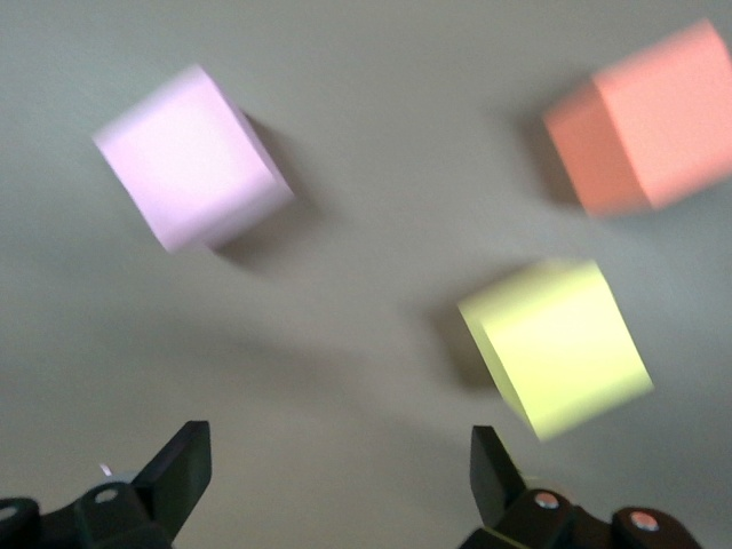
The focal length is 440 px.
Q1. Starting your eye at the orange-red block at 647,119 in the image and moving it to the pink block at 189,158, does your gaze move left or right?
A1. Left

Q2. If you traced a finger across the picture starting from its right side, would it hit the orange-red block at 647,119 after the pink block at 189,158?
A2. No

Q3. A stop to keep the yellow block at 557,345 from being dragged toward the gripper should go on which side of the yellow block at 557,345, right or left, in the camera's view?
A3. Left

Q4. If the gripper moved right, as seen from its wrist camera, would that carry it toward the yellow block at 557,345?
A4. Yes

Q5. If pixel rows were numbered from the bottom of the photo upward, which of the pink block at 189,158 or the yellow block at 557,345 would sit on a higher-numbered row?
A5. The pink block

